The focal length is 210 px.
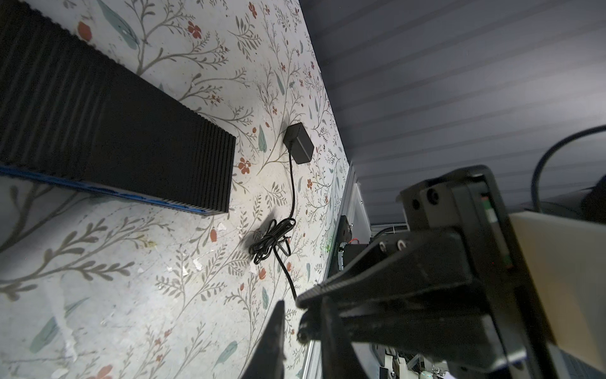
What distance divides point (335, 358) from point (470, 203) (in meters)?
0.09

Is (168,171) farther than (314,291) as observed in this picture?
Yes

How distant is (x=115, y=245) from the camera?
12.9 centimetres

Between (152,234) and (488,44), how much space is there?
2.048 ft

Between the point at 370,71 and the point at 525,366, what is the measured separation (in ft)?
1.77

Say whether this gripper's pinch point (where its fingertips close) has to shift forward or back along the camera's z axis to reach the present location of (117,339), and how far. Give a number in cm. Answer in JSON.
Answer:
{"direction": "forward", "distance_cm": 3.1}

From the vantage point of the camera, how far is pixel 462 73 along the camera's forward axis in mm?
462

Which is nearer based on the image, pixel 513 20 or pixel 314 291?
pixel 314 291

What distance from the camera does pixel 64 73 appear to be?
10.0 centimetres

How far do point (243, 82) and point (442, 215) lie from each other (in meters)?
0.24

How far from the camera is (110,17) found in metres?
0.14

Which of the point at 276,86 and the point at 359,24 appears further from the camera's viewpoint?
the point at 359,24

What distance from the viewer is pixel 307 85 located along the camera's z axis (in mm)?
428

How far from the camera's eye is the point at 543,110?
45.9cm

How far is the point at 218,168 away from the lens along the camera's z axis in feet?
0.56

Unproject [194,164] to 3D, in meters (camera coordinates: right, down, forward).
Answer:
(-0.078, -0.017, 0.153)

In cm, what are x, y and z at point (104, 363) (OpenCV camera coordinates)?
(-11.1, 9.1, 11.9)

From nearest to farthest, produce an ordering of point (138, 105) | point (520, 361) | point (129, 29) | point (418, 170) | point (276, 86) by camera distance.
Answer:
point (520, 361)
point (138, 105)
point (129, 29)
point (276, 86)
point (418, 170)

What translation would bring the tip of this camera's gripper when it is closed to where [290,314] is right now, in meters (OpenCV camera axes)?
(-0.016, 0.104, 0.188)

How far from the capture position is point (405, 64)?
48.2cm

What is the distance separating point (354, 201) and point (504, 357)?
55.8 cm

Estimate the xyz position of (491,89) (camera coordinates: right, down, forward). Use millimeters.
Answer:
(411, -203, 463)

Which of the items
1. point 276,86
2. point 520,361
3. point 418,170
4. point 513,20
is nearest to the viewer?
point 520,361

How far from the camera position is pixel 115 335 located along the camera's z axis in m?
0.12

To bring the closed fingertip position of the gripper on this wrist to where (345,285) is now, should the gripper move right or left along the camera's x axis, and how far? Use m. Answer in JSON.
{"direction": "right", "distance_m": 0.021}

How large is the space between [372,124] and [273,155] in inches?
15.44

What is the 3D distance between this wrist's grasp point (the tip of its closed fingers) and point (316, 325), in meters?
0.01
